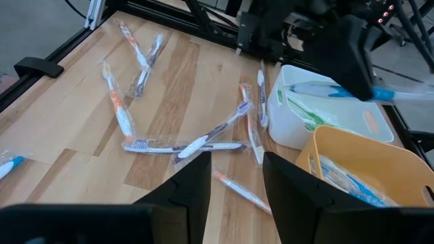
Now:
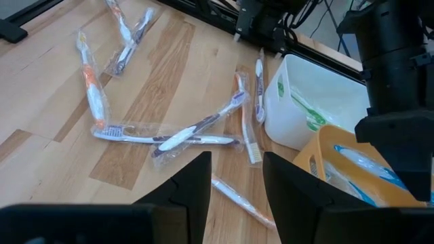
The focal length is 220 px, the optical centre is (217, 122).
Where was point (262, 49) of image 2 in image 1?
[262, 60]
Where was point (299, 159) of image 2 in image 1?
[301, 158]
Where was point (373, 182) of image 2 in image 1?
[373, 175]
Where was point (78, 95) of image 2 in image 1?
[108, 116]
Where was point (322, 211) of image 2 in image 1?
on the gripper
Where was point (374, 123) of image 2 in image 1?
moved
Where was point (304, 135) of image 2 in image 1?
[304, 136]
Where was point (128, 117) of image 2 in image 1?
[150, 132]
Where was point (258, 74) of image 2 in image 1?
[260, 84]
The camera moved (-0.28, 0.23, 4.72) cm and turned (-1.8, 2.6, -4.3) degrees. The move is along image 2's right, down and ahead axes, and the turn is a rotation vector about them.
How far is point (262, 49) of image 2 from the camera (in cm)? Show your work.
Match in image 1: (262, 60)
Lens distortion: small
With the camera's turn undone = (262, 60) rotated by (1.8, -2.6, 4.3) degrees = (257, 56)
Disparity in y = 56 − 49 = 7 px, too small to triangulate
Depth ≈ 49.6 cm
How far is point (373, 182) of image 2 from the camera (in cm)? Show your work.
Match in image 1: (373, 175)
Lens distortion: small
With the camera's turn undone = (373, 175) rotated by (1.8, -2.6, 4.3) degrees = (353, 177)
Disparity in x = 353 − 373 = -20 px
Pixels from centre = 353 − 217 = 136 px
Depth = (focal length × move right − pixels from centre × move ahead) / disparity = (220 × (-0.28) − 136 × 4.72) / (-20) = (-61.6 − 641.92) / (-20) = -703.52 / (-20) = 35.2 cm
